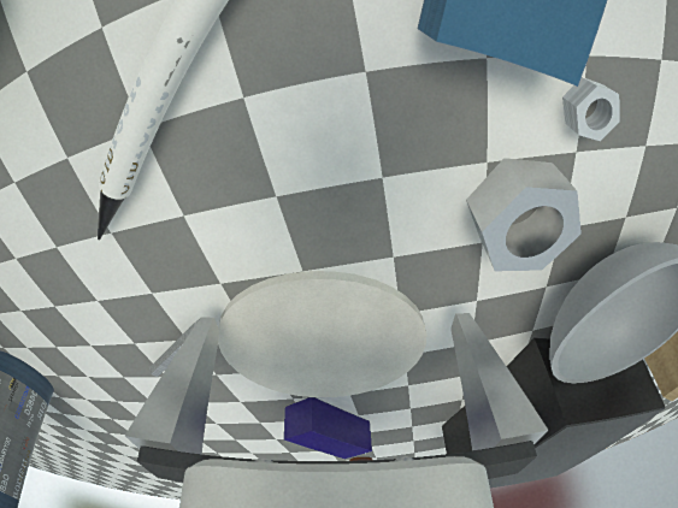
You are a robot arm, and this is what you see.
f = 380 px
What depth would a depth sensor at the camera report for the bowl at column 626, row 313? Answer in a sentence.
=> The range from the camera to the bowl at column 626, row 313 is 15.5 centimetres.
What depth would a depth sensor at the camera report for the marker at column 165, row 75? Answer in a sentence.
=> The range from the camera to the marker at column 165, row 75 is 7.6 centimetres.
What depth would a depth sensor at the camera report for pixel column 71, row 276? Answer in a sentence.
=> The range from the camera to pixel column 71, row 276 is 13.6 centimetres.
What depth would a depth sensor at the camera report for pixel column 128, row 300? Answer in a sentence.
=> The range from the camera to pixel column 128, row 300 is 14.6 centimetres.
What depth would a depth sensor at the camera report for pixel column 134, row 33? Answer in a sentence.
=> The range from the camera to pixel column 134, row 33 is 7.7 centimetres.
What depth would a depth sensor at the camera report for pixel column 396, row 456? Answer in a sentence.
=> The range from the camera to pixel column 396, row 456 is 28.9 centimetres.
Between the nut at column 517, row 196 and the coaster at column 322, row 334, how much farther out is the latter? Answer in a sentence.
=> Relative to the nut at column 517, row 196, the coaster at column 322, row 334 is further back by 6.0 centimetres.
